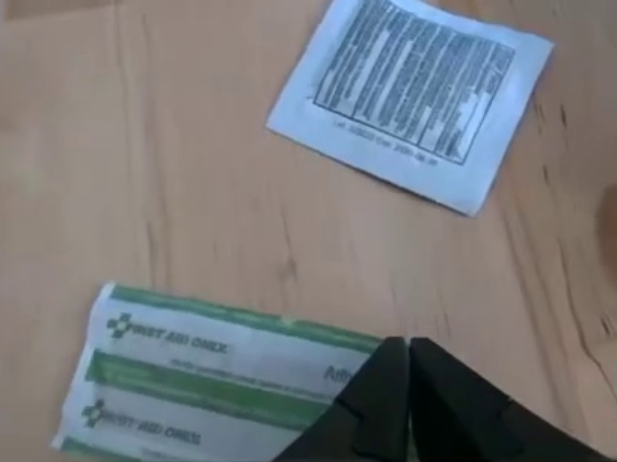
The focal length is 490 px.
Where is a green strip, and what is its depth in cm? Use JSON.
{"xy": [325, 334], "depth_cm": 12.1}
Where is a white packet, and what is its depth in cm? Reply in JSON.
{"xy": [406, 95], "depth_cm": 12.9}
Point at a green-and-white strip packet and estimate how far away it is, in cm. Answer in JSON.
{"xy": [208, 378], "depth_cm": 12.0}
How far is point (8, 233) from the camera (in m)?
0.131
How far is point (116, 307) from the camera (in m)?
0.125
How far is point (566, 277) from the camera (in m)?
0.123
